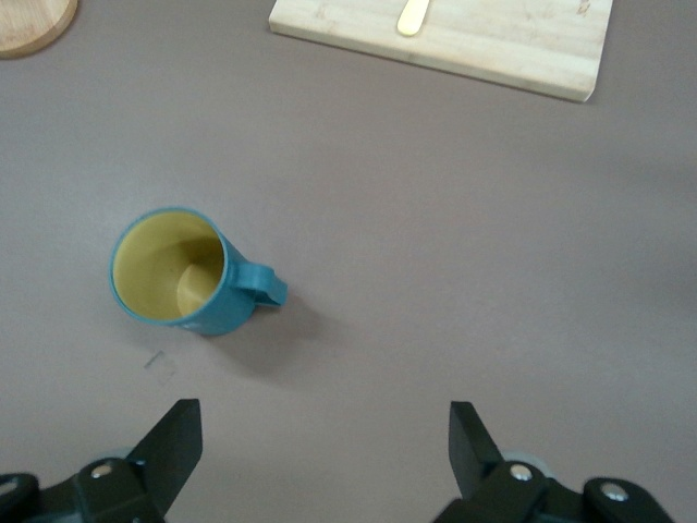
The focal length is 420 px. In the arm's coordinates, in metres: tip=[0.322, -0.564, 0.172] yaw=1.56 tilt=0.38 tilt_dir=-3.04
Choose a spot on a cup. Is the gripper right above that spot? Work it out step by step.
Cup: pixel (178, 275)
Spot straight below the gripper: (351, 409)
Error right in the image ~ -0.149 m
Error up in the image ~ 0.112 m
Image right, in the arm's axes = (cos(yaw), sin(yaw)) = (cos(1.56), sin(1.56)) = (0.011, 1.000)
Image up, in the arm's axes = (-sin(yaw), cos(yaw)) = (-1.000, 0.011)
Move = error right * image right + error up * image up = -0.149 * (0.011, 1.000) + 0.112 * (-1.000, 0.011) = (-0.114, -0.148) m
Goal = tip + move = (0.322, -0.564) + (-0.114, -0.148) = (0.208, -0.712) m
Distance to move = sqrt((-0.114)**2 + (-0.148)**2) = 0.187 m
Lined up (within 0.02 m)? 0.187 >= 0.02, so no
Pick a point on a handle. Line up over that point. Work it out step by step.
Handle: pixel (410, 21)
Spot straight below the gripper: (351, 409)
Error right in the image ~ 0.065 m
Error up in the image ~ 0.365 m
Image right, in the arm's axes = (cos(yaw), sin(yaw)) = (cos(1.56), sin(1.56)) = (0.011, 1.000)
Image up, in the arm's axes = (-sin(yaw), cos(yaw)) = (-1.000, 0.011)
Move = error right * image right + error up * image up = 0.065 * (0.011, 1.000) + 0.365 * (-1.000, 0.011) = (-0.364, 0.069) m
Goal = tip + move = (0.322, -0.564) + (-0.364, 0.069) = (-0.042, -0.495) m
Distance to move = sqrt((-0.364)**2 + 0.069**2) = 0.370 m
Lined up to begin with (within 0.02 m)? 0.370 >= 0.02, so no
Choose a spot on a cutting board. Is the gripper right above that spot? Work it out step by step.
Cutting board: pixel (540, 46)
Spot straight below the gripper: (351, 409)
Error right in the image ~ 0.190 m
Error up in the image ~ 0.332 m
Image right, in the arm's axes = (cos(yaw), sin(yaw)) = (cos(1.56), sin(1.56)) = (0.011, 1.000)
Image up, in the arm's axes = (-sin(yaw), cos(yaw)) = (-1.000, 0.011)
Move = error right * image right + error up * image up = 0.190 * (0.011, 1.000) + 0.332 * (-1.000, 0.011) = (-0.330, 0.194) m
Goal = tip + move = (0.322, -0.564) + (-0.330, 0.194) = (-0.008, -0.370) m
Distance to move = sqrt((-0.330)**2 + 0.194**2) = 0.383 m
Lined up (within 0.02 m)? 0.383 >= 0.02, so no
